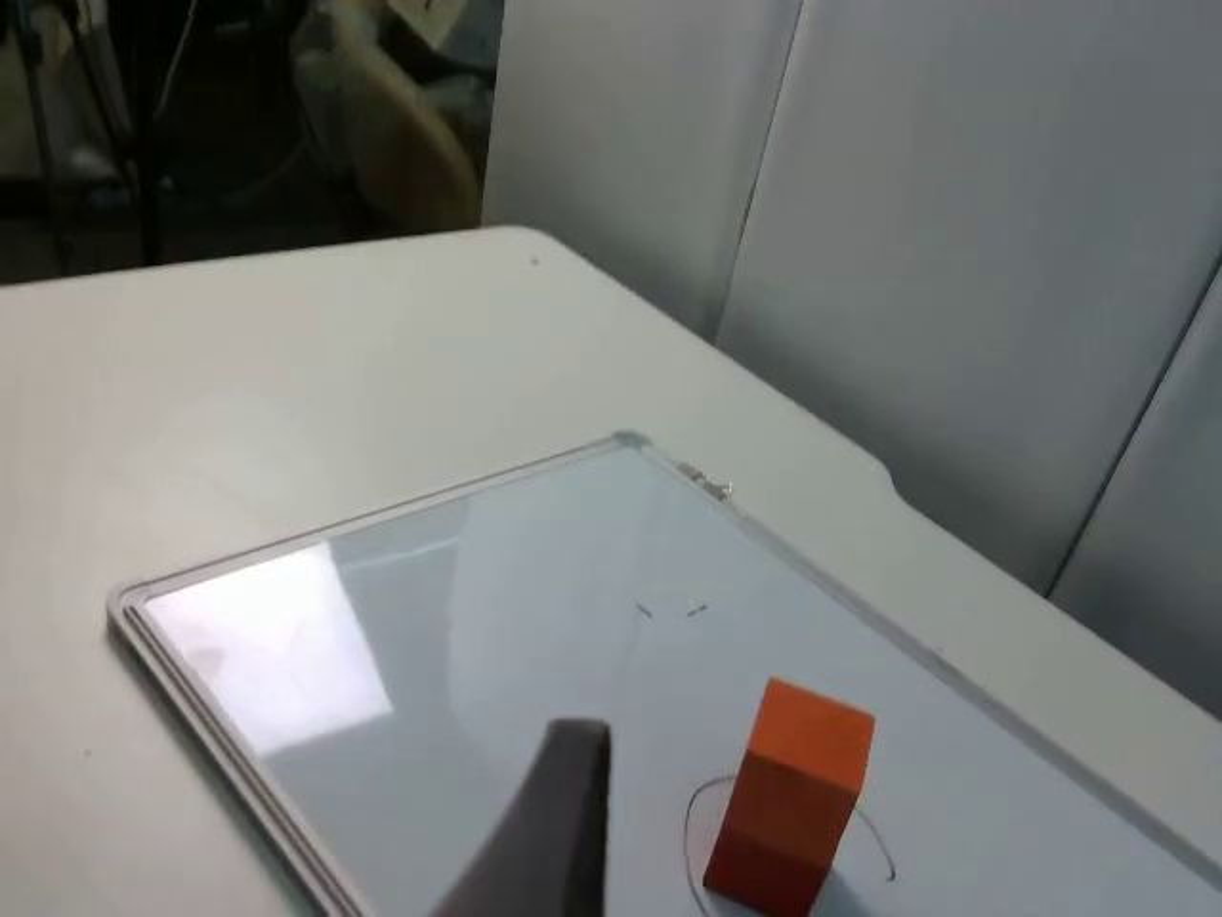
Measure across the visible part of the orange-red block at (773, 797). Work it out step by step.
True span ≈ 4.8 cm
Endpoints: (734, 784), (846, 821)
Apparent span = √((846 - 734)² + (821 - 784)²) = 118 px
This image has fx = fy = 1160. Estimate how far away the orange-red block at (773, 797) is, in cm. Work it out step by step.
Distance = focal length · true span / apparent span = 1160 · 4.8 / 118 = 47.2 cm
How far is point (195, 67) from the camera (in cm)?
248.5
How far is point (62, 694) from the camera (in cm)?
57.2
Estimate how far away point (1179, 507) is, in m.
0.790
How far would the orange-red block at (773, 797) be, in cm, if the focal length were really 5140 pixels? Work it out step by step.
Distance = focal length · true span / apparent span = 5140 · 4.8 / 118 = 209.1 cm
